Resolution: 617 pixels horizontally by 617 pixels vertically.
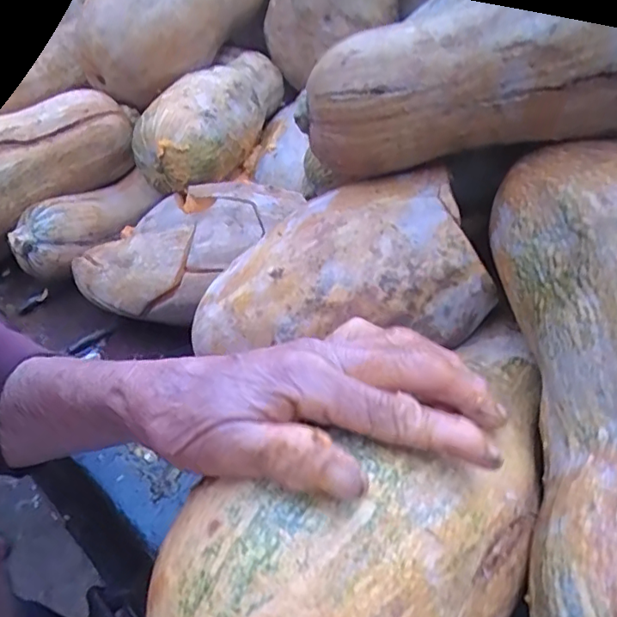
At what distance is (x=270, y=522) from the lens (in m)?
0.217

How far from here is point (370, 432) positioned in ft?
0.777

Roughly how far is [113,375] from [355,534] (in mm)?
143

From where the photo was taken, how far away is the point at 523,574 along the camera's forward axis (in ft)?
0.855

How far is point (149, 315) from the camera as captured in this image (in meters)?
0.504

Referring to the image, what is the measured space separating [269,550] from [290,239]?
22.8cm

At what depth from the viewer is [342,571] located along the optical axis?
0.208 metres

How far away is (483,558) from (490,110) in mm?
249

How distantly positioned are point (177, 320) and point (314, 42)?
376 millimetres

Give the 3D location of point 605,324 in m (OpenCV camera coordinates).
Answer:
(0.145, 0.008, 0.274)

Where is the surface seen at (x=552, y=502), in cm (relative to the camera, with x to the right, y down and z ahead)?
(11.4, 9.1, 26.2)

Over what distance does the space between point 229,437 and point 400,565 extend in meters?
0.083

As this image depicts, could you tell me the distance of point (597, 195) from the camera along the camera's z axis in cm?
30.2

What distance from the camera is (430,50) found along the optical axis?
34.1cm

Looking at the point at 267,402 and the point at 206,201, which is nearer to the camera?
the point at 267,402

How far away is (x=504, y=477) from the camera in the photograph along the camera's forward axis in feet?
0.848

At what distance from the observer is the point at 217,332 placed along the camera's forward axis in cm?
40.4

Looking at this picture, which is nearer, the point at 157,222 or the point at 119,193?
the point at 157,222

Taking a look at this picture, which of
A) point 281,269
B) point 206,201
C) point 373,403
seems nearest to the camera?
point 373,403

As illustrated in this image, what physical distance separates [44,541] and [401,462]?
737mm

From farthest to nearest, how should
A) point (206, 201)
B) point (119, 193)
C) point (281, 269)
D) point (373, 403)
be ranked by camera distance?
point (119, 193) → point (206, 201) → point (281, 269) → point (373, 403)

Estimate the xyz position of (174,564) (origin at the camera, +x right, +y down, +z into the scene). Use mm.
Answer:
(-54, 102, 224)

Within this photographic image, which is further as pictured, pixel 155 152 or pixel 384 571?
pixel 155 152
